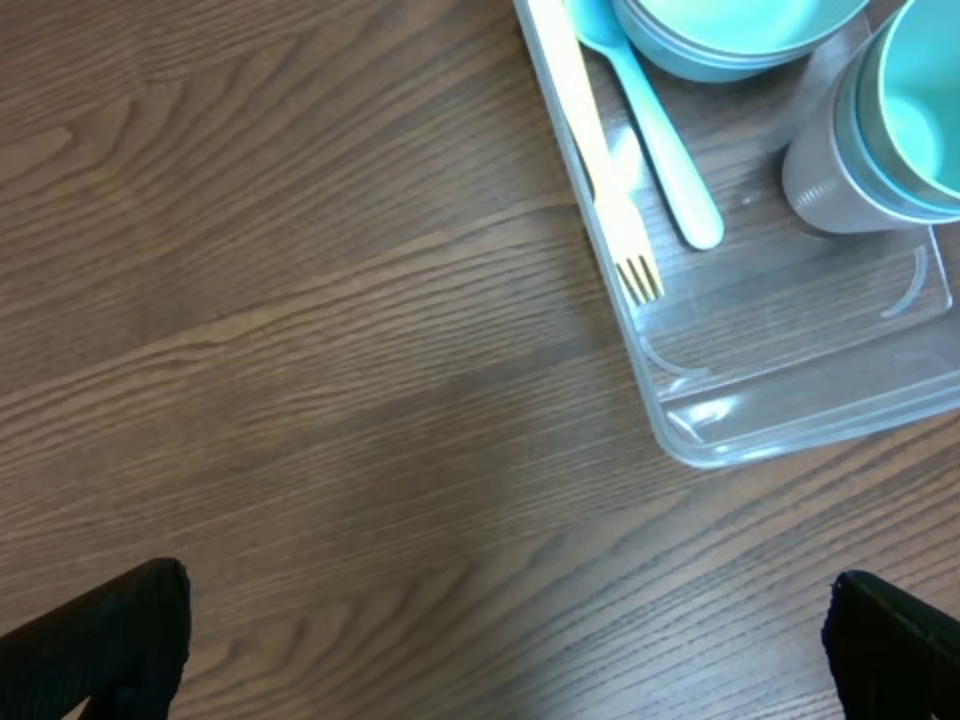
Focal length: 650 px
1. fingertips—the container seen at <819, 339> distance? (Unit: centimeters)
27.8 centimeters
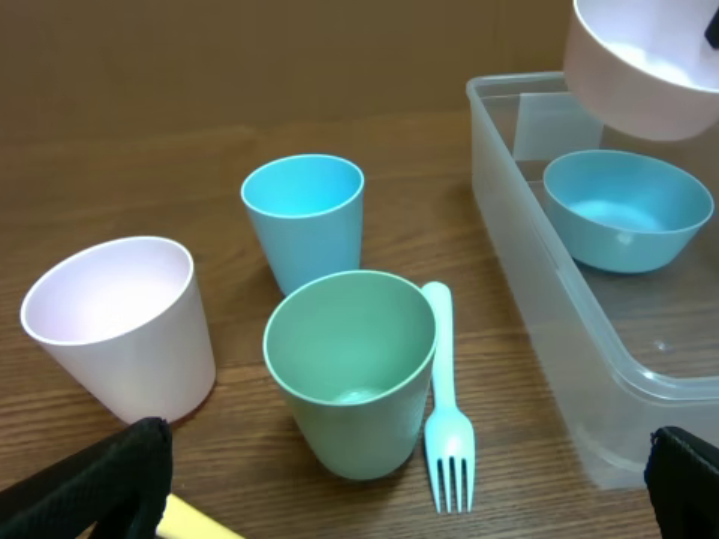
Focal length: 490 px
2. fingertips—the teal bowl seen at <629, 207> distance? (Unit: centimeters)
36.7 centimeters
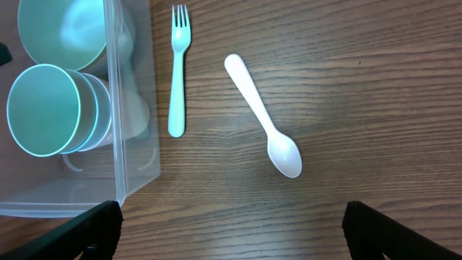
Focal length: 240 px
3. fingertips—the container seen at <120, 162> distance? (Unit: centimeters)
15.2 centimeters
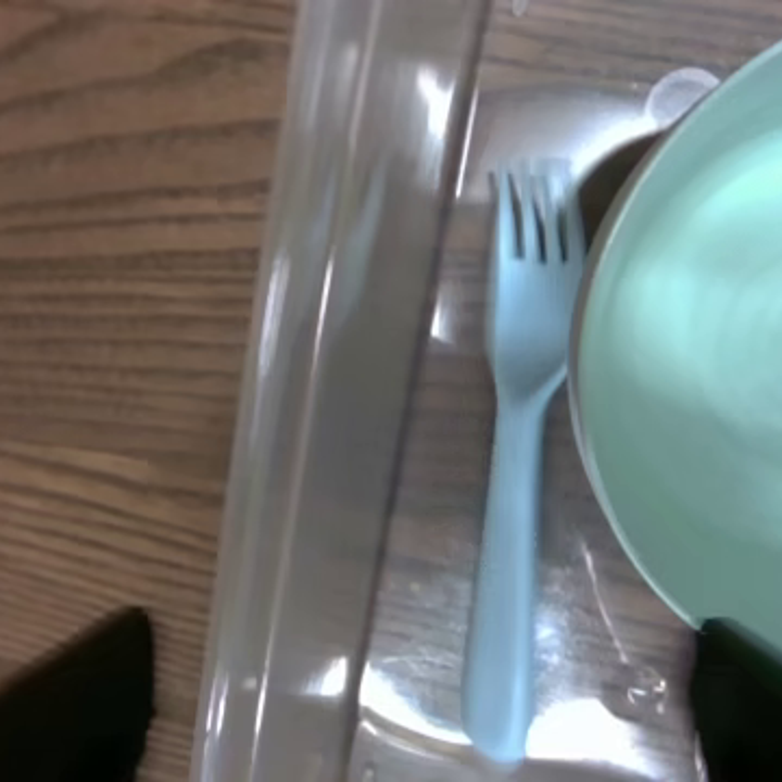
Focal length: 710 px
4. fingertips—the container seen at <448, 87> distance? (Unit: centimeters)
13.7 centimeters
